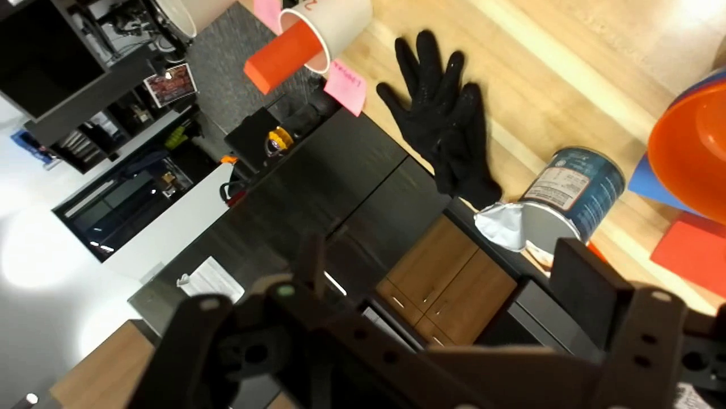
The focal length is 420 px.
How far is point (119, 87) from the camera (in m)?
4.620
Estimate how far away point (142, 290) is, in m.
2.118
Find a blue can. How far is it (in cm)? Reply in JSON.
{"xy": [570, 196], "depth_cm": 38.4}
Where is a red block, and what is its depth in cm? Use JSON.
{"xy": [689, 251], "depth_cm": 36.7}
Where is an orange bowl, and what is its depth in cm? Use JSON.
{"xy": [687, 144], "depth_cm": 31.4}
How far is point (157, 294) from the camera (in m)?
2.132
